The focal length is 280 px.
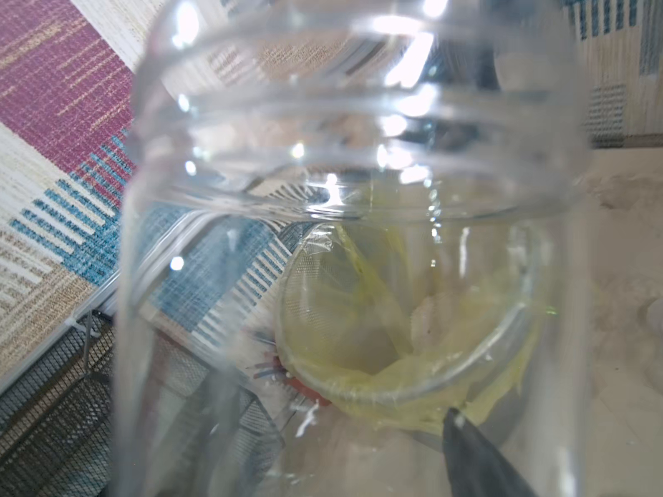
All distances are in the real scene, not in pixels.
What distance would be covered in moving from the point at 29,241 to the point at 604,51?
0.93 metres

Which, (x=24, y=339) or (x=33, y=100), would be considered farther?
(x=24, y=339)

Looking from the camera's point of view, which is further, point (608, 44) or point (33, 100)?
point (608, 44)

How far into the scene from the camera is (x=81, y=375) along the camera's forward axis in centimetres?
40.8

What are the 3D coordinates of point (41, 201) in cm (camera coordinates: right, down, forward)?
(-35.2, -5.4, 34.1)

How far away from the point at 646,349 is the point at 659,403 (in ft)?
0.18

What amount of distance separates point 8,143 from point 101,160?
0.267 feet

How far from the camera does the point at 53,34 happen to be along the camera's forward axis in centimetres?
31.1

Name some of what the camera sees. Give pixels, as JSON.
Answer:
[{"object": "jar", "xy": [348, 180]}]

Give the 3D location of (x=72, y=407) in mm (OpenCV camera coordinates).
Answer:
(-366, 212, 405)

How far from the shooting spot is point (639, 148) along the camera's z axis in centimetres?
46.8

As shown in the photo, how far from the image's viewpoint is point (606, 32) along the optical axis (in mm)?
473

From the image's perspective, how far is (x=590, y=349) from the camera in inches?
14.23

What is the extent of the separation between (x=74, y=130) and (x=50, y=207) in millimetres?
94

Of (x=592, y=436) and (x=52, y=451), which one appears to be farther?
(x=52, y=451)

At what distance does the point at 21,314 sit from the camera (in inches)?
14.11

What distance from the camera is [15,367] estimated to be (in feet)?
1.23

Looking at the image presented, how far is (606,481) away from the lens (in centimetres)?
29.6
